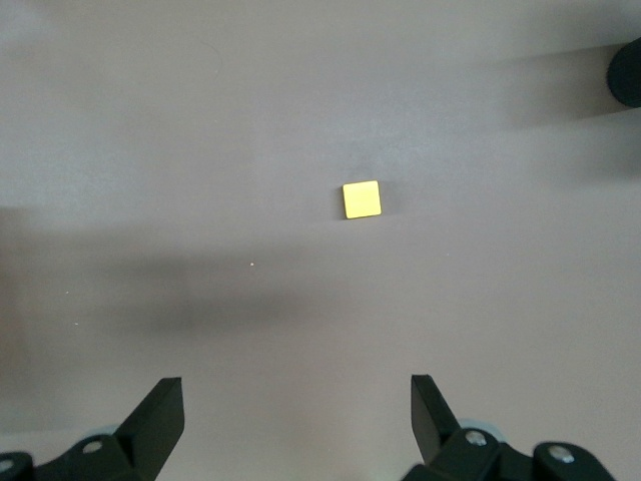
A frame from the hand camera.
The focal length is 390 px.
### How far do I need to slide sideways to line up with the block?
0.072 m right.

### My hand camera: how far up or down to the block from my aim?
0.074 m up.

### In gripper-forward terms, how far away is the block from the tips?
0.416 m.

